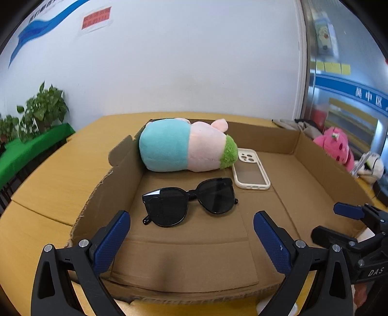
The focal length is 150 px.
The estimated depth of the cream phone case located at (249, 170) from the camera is 12.4 inches.
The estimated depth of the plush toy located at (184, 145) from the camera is 9.3 inches.
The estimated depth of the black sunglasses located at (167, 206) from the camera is 7.5 inches.
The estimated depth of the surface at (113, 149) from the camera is 6.9 inches.
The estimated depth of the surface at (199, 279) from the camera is 5.1 inches.
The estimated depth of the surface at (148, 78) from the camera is 28.8 inches.
